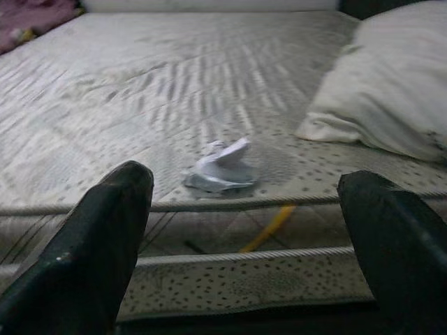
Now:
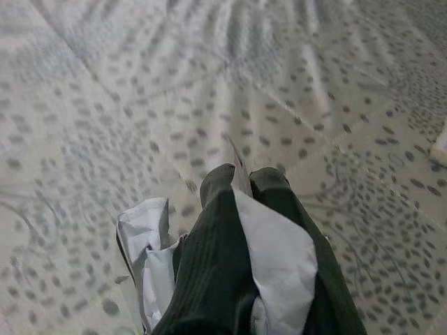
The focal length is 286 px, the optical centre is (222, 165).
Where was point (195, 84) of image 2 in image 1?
[190, 128]
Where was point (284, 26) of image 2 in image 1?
[228, 98]
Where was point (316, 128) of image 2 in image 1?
[246, 134]
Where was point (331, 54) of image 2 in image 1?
[252, 106]
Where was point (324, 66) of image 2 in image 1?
[248, 112]
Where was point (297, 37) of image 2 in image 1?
[235, 102]
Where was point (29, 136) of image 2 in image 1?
[128, 154]
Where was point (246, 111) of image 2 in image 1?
[214, 133]
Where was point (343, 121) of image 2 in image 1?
[258, 130]
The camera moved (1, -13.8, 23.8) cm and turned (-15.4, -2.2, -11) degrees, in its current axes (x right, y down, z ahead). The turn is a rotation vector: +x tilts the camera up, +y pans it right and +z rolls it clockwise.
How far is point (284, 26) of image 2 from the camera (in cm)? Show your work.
In image 1: (228, 98)
Lens distortion: small
Corrected for the turn = (228, 98) rotated by (15.4, 2.2, 11) degrees = (262, 13)
Disparity in x = 262 - 284 = -22 px
Pixels from centre = 262 - 222 = 40 px
Depth = (focal length * move right - pixels from centre * move ahead) / disparity = (286 * 1 - 40 * 23.8) / (-22) = (286 - 952) / (-22) = -666 / (-22) = 30.3 cm
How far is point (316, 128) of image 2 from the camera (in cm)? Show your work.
In image 1: (246, 134)
Lens distortion: small
Corrected for the turn = (246, 134) rotated by (15.4, 2.2, 11) degrees = (273, 59)
Disparity in y = 59 - 128 = -69 px
Pixels from centre = 59 - 165 = -106 px
Depth = (focal length * move down - pixels from centre * move ahead) / disparity = (286 * (-13.8) - (-106) * 23.8) / (-69) = (-3946.8 - (-2522.8)) / (-69) = -1424 / (-69) = 20.6 cm
